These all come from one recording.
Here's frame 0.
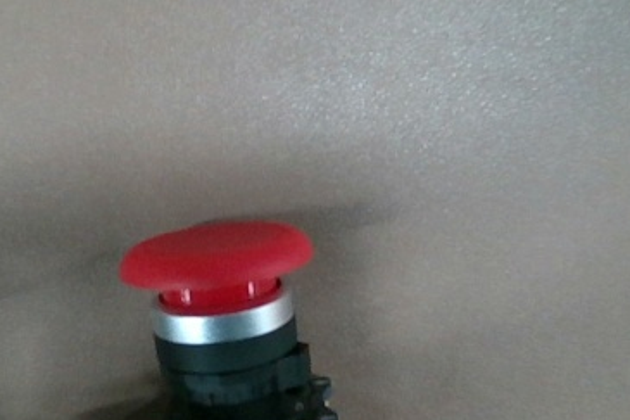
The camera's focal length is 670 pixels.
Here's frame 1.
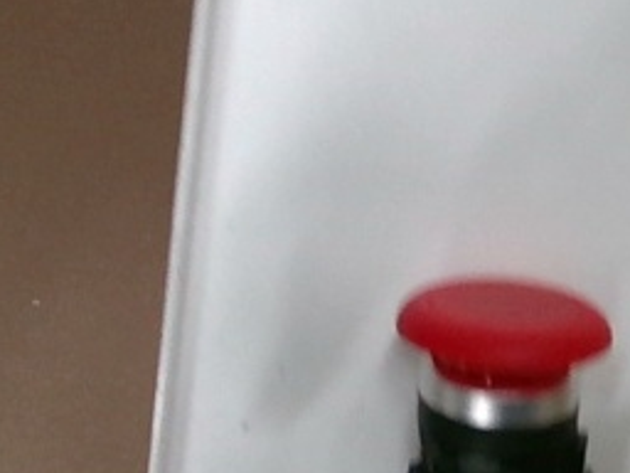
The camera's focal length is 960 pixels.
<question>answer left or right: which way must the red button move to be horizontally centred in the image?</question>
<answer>Left</answer>
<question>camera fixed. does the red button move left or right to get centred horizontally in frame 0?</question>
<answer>Right</answer>
